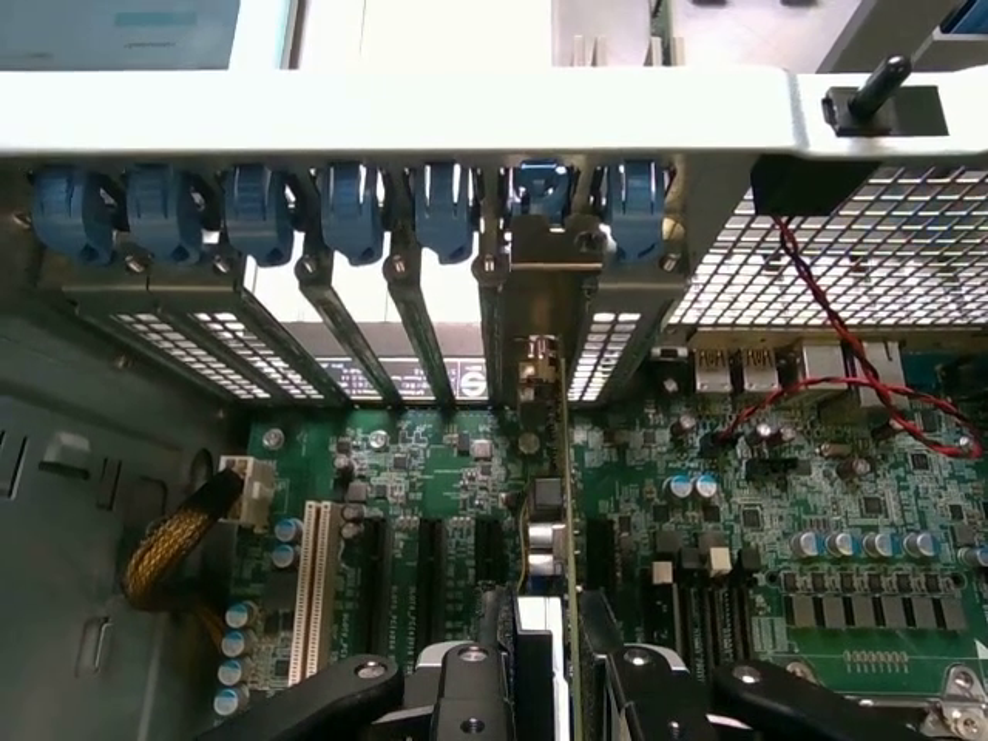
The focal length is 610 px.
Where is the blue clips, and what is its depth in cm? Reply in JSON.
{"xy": [355, 210], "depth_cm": 12.8}
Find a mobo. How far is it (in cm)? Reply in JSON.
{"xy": [771, 496], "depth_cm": 22.7}
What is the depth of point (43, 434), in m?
0.144
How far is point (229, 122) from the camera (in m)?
0.100
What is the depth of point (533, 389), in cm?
19.7
